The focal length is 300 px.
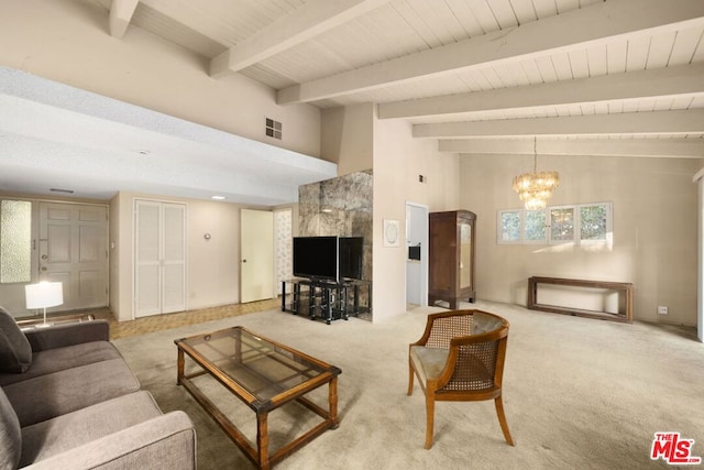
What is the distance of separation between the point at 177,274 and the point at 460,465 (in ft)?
17.5

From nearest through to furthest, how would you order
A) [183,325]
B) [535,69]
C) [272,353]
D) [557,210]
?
[272,353] < [535,69] < [183,325] < [557,210]

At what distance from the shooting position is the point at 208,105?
3.83m

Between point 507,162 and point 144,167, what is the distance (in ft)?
21.4

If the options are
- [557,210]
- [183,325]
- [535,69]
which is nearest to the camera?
[535,69]

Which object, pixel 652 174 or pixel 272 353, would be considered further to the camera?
pixel 652 174

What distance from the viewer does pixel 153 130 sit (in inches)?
116

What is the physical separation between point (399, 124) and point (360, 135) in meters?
0.85

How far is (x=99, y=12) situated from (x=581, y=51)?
15.4 ft

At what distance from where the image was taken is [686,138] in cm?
418

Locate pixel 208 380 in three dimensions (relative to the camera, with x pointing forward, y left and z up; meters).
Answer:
(2.69, 1.29, -1.31)

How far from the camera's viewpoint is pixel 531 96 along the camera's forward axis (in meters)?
3.45

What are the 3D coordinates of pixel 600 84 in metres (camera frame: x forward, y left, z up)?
(3.09, -2.56, 1.56)

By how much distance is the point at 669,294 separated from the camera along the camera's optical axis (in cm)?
479

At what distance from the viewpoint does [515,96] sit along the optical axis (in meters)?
3.54

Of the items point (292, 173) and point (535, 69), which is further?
point (292, 173)

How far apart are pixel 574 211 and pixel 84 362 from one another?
7.07 meters

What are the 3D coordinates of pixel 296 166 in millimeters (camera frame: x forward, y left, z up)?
(4438, 824, 1012)

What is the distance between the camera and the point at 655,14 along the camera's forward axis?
2.10 meters

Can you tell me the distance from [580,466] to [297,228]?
507 centimetres

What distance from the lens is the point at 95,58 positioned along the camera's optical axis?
2.99 metres

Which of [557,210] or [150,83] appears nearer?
[150,83]

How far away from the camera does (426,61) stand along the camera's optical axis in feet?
10.2
